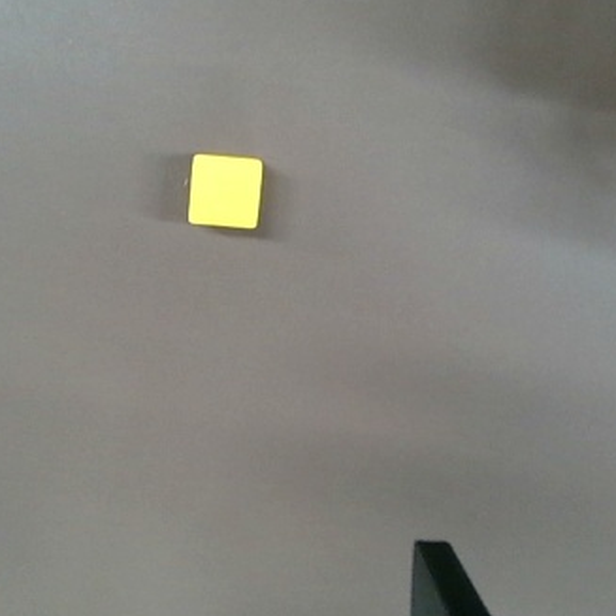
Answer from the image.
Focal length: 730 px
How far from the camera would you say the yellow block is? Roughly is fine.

About 0.52m

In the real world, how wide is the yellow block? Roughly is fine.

About 0.05m

